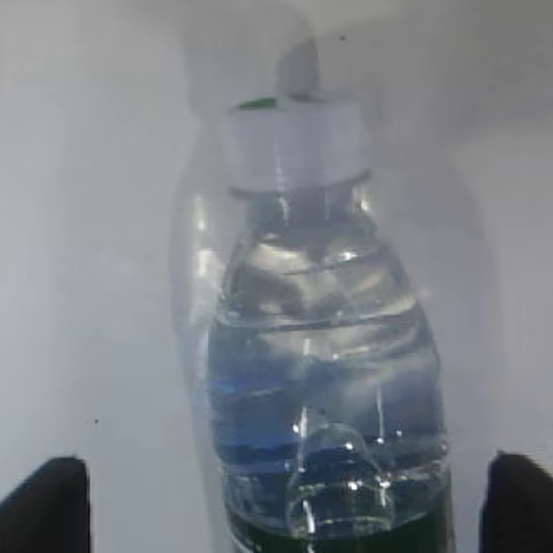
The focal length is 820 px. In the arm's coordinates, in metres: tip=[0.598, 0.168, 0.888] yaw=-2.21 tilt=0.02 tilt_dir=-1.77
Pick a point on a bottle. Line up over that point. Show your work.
Bottle: at (325, 393)
Going straight down, the gripper lands at: (280, 323)
Offset right in the image ≈ 0.011 m
Offset up in the image ≈ -0.015 m
Image right, in the arm's axes = (cos(yaw), sin(yaw)) = (cos(-2.21), sin(-2.21)) = (-0.597, -0.803)
Image up, in the arm's axes = (-sin(yaw), cos(yaw)) = (0.803, -0.597)
Move = offset right · image right + offset up · image up = 0.011 · (-0.597, -0.803) + (-0.015) · (0.803, -0.597) = (-0.019, 0.000) m
Goal = tip + move = (0.598, 0.168) + (-0.019, 0.000) = (0.579, 0.168) m
Length of the move = √((-0.019)² + 0.000²) = 0.019 m
Lined up to begin with (within 0.02 m)? 0.019 < 0.02, so yes
